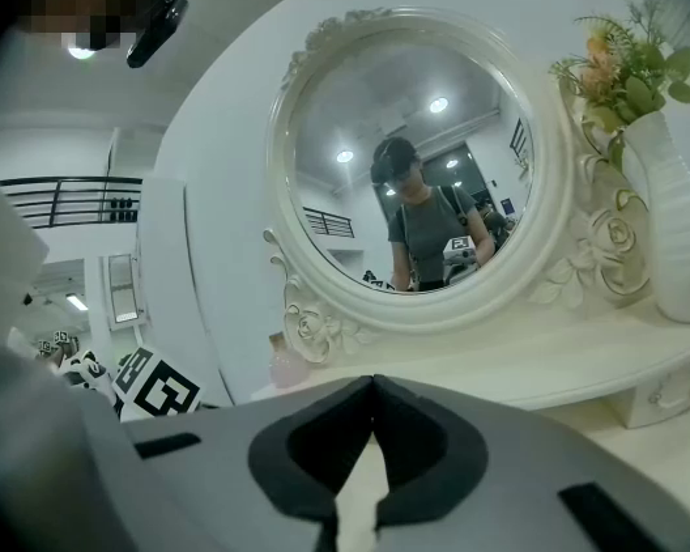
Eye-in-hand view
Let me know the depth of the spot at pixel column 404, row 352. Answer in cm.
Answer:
Approximately 29.0 centimeters.
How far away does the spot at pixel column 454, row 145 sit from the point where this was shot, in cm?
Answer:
Approximately 24.0 centimeters.
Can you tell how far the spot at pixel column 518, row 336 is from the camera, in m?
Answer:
Approximately 0.192 meters.
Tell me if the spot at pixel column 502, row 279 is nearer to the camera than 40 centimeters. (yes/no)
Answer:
Yes.
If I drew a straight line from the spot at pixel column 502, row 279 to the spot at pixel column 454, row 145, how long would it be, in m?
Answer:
Approximately 0.212 meters.
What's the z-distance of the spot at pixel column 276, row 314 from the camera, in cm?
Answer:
Approximately 52.1 centimeters.
